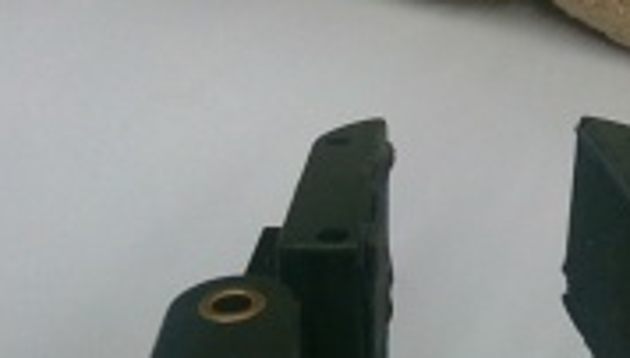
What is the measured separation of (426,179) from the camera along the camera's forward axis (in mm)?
202

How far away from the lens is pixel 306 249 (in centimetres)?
8.2

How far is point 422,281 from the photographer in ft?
0.598

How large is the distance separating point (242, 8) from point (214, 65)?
0.026m

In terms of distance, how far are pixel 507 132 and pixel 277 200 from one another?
2.67 inches

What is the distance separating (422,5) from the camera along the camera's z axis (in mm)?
245

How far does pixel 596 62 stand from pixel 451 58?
4.6cm

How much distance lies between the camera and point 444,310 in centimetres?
17.7

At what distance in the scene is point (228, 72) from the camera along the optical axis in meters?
0.223

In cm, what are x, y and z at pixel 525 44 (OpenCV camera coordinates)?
(6.6, -4.2, 23.6)

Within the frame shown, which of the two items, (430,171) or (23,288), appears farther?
(430,171)

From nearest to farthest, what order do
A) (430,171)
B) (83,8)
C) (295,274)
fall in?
(295,274) < (430,171) < (83,8)

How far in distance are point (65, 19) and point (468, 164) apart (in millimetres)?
122

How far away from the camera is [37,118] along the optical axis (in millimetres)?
210

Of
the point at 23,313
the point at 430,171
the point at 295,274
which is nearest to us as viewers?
the point at 295,274

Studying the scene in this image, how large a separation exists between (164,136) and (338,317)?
0.135 meters

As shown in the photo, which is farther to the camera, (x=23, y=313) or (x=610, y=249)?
(x=23, y=313)

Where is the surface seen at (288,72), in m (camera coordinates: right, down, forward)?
(-0.006, -0.030, 0.224)

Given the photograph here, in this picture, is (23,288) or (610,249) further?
(23,288)

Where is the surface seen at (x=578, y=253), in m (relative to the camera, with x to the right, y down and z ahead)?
(0.037, 0.010, 0.103)

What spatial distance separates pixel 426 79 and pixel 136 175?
0.085 meters

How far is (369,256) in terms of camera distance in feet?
0.273

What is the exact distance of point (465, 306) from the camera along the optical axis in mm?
178
